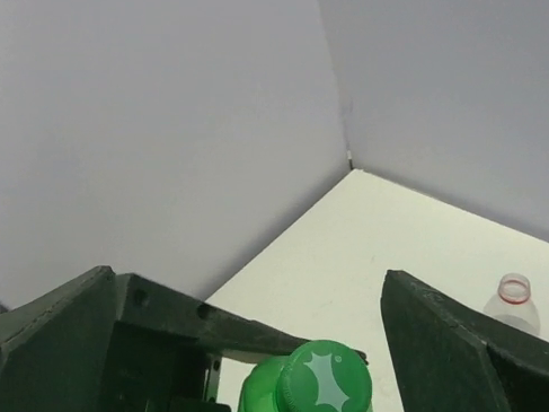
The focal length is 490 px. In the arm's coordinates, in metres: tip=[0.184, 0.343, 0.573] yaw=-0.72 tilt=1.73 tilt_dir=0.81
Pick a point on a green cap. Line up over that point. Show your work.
Green cap: at (325, 384)
Where the gripper would land: below the image
Gap right in the image ≈ 0.016 m
Gap up in the image ≈ -0.019 m, ignoring height (the point only appears above the landing spot because of the viewpoint)
Image right, in the arm's axes = (cos(yaw), sin(yaw)) = (cos(-0.72), sin(-0.72)) = (0.752, -0.659)
Image up, in the arm's axes = (-sin(yaw), cos(yaw)) = (0.659, 0.752)
Move = gap right · image right + gap up · image up = 0.016 · (0.752, -0.659) + (-0.019) · (0.659, 0.752) = (0.000, -0.025) m
Goal = tip + move = (0.184, 0.343) + (0.000, -0.025) = (0.184, 0.318) m
Distance to move = √(0.000² + (-0.025)²) = 0.025 m
Lined up before the move (within 0.02 m)? 0.025 ≥ 0.02, so no
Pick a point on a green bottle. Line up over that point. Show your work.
Green bottle: at (304, 411)
Where the gripper would land: below the image
Gap right in the image ≈ 0.007 m
Gap up in the image ≈ -0.027 m, ignoring height (the point only appears above the landing spot because of the viewpoint)
Image right, in the arm's axes = (cos(yaw), sin(yaw)) = (cos(-0.72), sin(-0.72)) = (0.752, -0.659)
Image up, in the arm's axes = (-sin(yaw), cos(yaw)) = (0.659, 0.752)
Move = gap right · image right + gap up · image up = 0.007 · (0.752, -0.659) + (-0.027) · (0.659, 0.752) = (-0.013, -0.025) m
Goal = tip + move = (0.184, 0.343) + (-0.013, -0.025) = (0.171, 0.318) m
Distance to move = √((-0.013)² + (-0.025)²) = 0.028 m
Lined up before the move (within 0.02 m)? 0.028 ≥ 0.02, so no
